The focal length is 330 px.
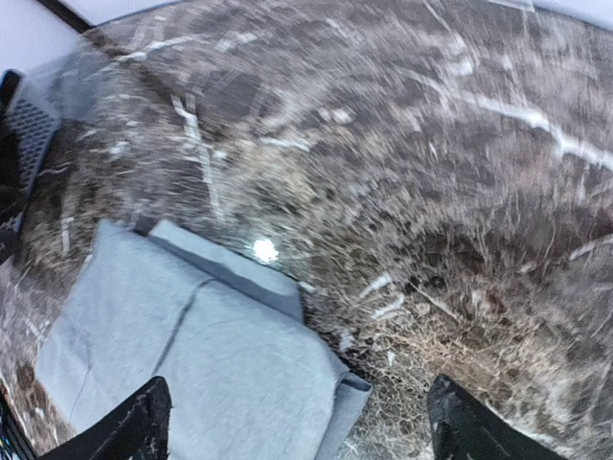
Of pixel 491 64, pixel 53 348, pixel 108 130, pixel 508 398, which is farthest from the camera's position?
pixel 108 130

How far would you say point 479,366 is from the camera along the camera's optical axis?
0.168m

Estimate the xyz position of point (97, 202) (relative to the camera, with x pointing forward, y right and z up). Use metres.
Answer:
(0.332, -0.233, 0.033)

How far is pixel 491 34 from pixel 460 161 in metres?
0.131

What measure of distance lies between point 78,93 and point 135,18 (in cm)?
16.0

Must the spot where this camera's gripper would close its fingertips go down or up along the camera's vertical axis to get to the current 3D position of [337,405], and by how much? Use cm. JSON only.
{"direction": "down", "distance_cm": 5.3}

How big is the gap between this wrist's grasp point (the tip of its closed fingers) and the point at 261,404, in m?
0.103

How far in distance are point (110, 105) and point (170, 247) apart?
0.268 m

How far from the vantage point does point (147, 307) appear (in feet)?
0.744

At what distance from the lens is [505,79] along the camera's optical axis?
199 mm

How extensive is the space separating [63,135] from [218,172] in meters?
0.353

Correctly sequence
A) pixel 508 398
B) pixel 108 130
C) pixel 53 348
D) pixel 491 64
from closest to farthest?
pixel 508 398 < pixel 491 64 < pixel 53 348 < pixel 108 130

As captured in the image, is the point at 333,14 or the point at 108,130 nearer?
the point at 333,14

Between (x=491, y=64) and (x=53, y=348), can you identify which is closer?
(x=491, y=64)

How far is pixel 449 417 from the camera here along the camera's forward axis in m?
0.075

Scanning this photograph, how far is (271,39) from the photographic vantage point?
0.952ft

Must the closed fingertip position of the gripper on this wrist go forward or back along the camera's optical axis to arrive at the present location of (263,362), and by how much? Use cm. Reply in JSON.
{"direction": "forward", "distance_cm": 9.1}

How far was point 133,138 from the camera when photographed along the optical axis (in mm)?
332

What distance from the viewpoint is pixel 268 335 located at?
18.8cm

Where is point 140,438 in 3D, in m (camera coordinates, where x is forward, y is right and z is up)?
(0.071, -0.044, -0.057)

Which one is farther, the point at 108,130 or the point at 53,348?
the point at 108,130

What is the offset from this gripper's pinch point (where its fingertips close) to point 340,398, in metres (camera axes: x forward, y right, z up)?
(0.087, 0.026, -0.050)

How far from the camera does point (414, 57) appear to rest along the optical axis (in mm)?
230

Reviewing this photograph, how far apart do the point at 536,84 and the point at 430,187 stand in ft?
0.418

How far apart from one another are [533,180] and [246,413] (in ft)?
0.782

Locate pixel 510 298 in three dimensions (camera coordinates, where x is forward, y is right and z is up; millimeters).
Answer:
(170, 131, -42)

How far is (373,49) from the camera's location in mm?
245
